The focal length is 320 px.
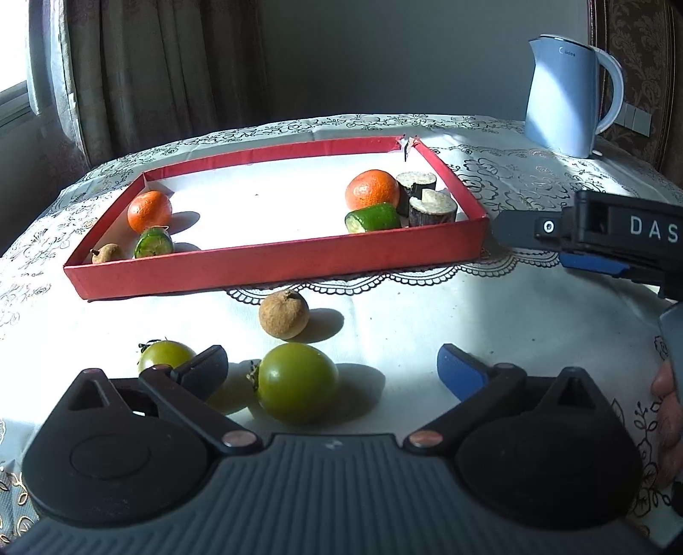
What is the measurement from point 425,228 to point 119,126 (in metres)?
0.74

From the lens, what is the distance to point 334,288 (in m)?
0.20

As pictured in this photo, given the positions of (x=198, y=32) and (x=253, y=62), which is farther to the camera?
(x=253, y=62)

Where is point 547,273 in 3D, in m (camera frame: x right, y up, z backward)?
(0.160, -0.002, -0.199)

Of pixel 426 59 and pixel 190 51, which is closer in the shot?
pixel 190 51

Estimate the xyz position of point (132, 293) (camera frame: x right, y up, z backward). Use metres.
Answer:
(-0.144, -0.016, -0.196)

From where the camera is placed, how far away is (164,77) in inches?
25.85

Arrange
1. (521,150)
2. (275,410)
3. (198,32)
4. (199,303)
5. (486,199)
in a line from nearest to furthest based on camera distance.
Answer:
(275,410) → (199,303) → (486,199) → (521,150) → (198,32)

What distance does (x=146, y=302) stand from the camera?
195 mm

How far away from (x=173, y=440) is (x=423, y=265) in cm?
18.6

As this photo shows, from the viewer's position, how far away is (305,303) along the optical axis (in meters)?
0.16

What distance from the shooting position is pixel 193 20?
66.2 cm

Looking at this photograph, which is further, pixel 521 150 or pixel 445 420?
pixel 521 150

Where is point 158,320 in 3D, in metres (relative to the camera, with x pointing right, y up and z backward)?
(-0.114, -0.032, -0.183)

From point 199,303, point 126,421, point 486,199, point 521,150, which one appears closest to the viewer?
point 126,421

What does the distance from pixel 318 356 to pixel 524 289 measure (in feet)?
0.50

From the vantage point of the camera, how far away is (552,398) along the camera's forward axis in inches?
2.65

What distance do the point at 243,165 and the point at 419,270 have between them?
0.762 feet

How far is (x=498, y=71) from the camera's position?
1.01m

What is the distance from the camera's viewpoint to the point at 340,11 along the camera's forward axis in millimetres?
944

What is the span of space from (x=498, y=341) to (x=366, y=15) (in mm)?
1309

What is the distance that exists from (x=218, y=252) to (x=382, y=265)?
102 mm

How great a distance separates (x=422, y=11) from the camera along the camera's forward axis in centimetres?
91.1
